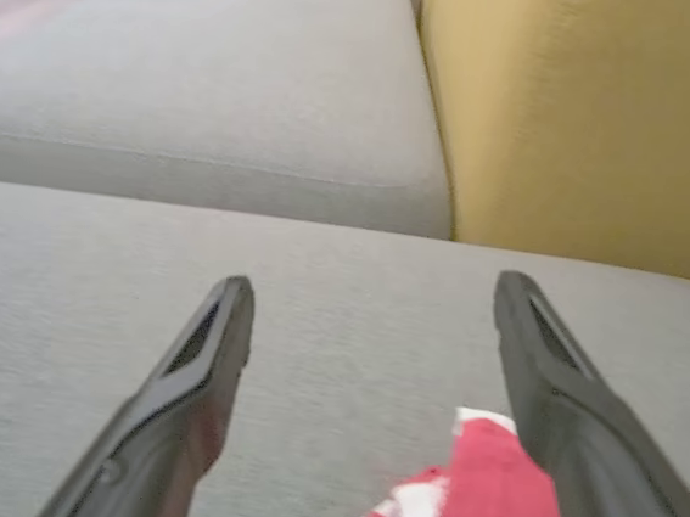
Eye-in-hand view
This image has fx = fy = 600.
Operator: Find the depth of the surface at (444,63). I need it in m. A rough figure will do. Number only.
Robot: 0.91
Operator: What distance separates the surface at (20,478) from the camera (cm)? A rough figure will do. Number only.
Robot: 23
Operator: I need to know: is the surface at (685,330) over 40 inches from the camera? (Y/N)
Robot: N.
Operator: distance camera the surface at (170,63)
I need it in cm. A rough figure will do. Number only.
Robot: 67
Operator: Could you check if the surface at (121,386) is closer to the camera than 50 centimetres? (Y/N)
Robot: Y.
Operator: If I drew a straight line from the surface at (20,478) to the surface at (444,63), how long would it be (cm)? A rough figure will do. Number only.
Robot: 82
